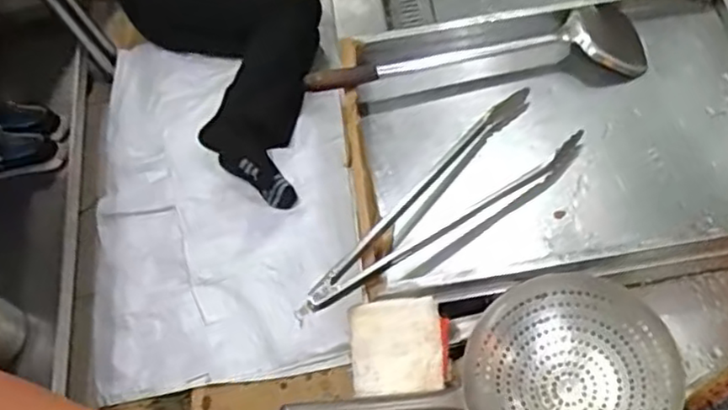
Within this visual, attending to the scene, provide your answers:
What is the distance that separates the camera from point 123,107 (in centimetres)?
194.7

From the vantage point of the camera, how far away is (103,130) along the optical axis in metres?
1.91

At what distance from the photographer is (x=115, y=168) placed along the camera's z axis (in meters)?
1.86

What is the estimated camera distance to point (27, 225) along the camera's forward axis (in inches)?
66.60

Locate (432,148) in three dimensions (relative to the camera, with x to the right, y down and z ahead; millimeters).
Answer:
(91, -72, 867)

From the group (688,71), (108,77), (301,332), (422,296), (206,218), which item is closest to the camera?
(422,296)

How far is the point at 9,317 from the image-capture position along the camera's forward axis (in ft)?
4.51

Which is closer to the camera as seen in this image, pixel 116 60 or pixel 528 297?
pixel 528 297

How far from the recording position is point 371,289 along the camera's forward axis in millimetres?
765

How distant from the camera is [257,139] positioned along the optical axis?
1791mm

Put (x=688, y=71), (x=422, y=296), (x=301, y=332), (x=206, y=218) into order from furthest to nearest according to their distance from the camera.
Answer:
(x=206, y=218), (x=301, y=332), (x=688, y=71), (x=422, y=296)

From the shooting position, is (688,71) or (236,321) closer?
(688,71)

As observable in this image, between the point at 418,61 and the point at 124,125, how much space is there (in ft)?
4.04

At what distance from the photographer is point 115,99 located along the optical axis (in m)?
1.97

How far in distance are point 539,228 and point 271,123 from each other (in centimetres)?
111.1

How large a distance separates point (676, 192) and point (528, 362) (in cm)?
28.0

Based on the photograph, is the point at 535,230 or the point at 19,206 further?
the point at 19,206

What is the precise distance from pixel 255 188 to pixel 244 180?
44 millimetres

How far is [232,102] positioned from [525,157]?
108.6 cm

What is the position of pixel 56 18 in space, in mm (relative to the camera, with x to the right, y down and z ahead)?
(-817, -494, 1976)

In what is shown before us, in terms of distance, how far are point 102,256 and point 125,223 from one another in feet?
0.33

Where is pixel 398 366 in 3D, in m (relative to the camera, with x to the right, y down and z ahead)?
(0.039, 0.181, 0.730)

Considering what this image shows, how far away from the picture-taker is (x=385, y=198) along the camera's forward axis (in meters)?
0.84
